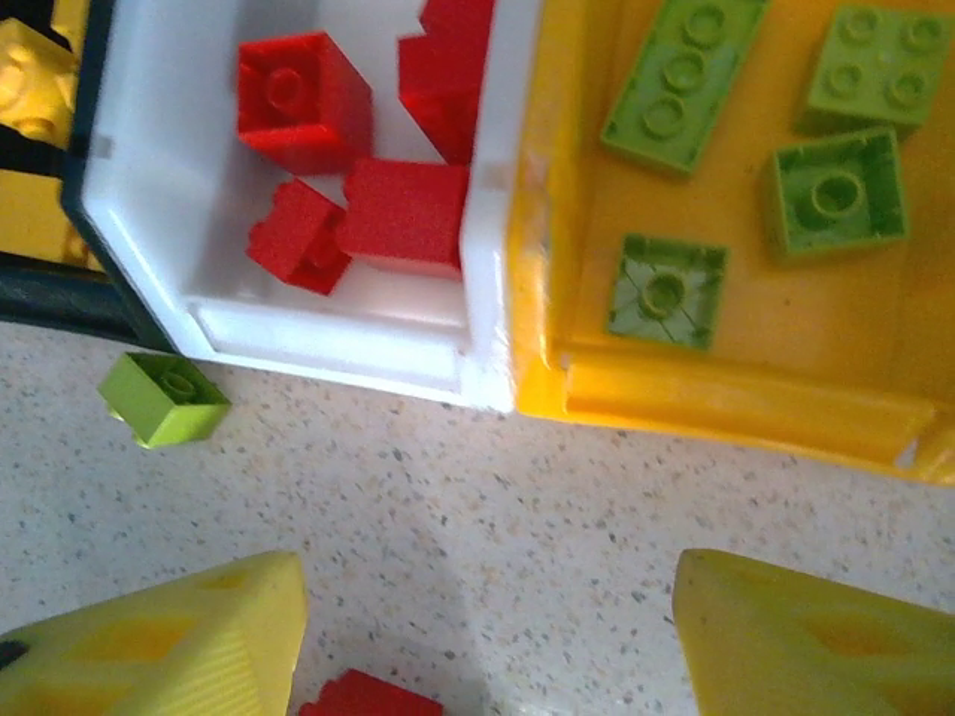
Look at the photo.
**Which direction, as seen by the camera, would carry the red lego near (303, 96) toward the stray green brick near (667, 290) rather than away from it: right or left?
(1) left
(2) right**
2

**Left or right: which direction should I push the red lego near (303, 96) to widen its gap from the photo's centre line?
(1) right
(2) left**
2

